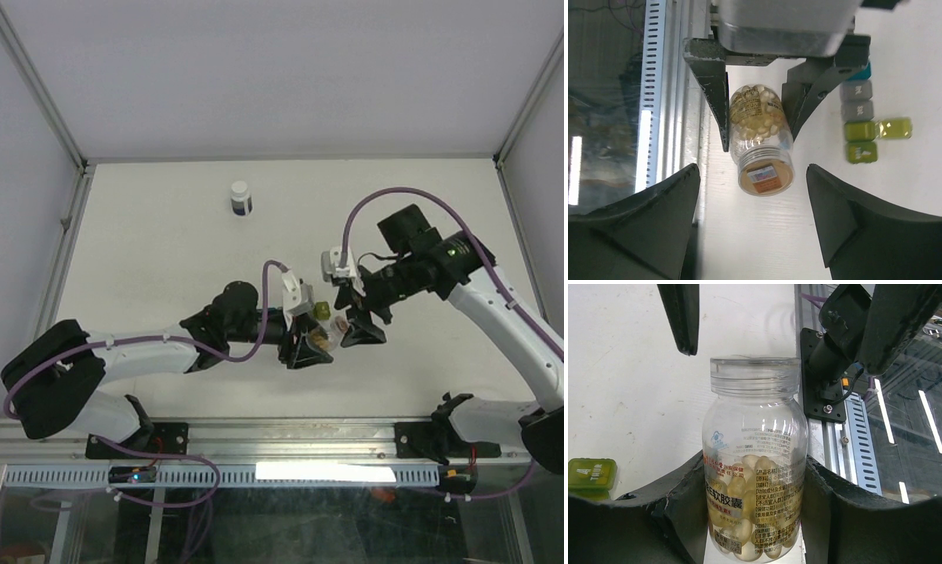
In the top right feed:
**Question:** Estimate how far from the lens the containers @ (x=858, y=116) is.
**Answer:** roughly 312 millimeters

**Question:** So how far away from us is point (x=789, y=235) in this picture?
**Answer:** roughly 346 millimeters

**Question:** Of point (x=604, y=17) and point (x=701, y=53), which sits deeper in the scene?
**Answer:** point (x=604, y=17)

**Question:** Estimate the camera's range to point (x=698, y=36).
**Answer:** roughly 377 millimeters

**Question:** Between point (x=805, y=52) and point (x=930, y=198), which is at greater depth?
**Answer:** point (x=930, y=198)

